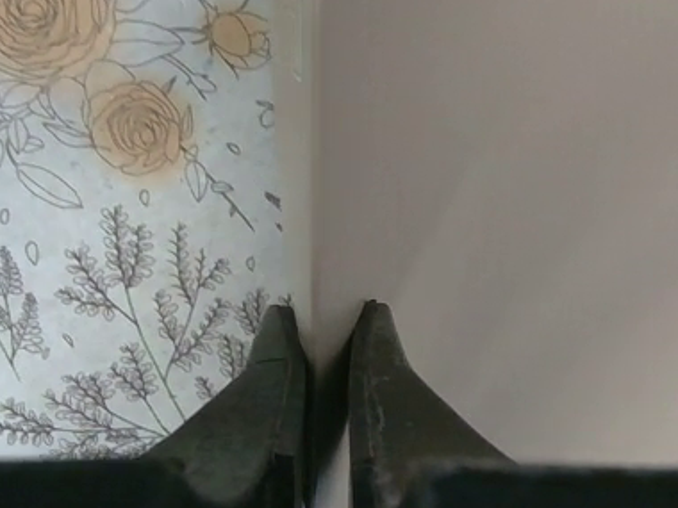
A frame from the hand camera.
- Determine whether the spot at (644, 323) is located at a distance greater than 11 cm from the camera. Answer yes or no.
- yes
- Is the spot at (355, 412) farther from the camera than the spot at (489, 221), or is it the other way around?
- the spot at (489, 221)
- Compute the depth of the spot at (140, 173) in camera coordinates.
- roughly 22.4 cm
